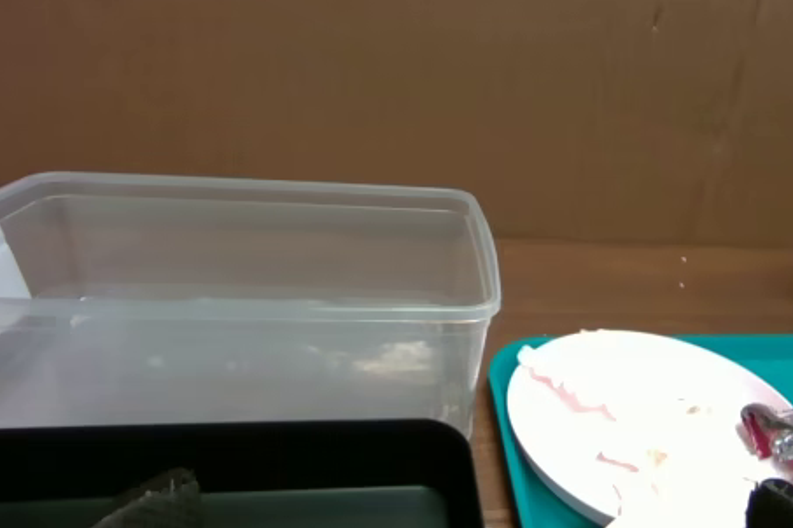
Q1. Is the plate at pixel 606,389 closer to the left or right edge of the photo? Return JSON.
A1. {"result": "right"}

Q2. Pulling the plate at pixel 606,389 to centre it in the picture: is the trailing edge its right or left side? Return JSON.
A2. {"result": "right"}

